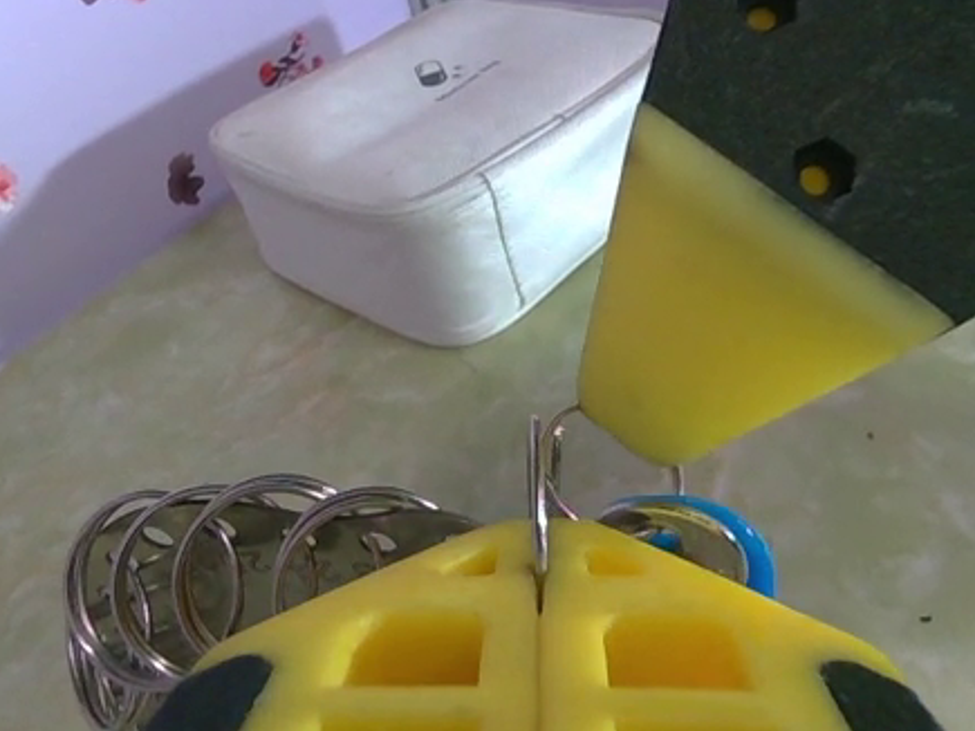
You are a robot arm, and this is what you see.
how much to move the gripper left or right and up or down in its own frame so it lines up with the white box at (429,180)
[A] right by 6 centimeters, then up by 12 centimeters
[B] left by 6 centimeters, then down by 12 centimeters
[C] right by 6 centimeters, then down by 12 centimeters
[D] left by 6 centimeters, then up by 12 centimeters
B
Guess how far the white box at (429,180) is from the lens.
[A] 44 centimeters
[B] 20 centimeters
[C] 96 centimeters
A
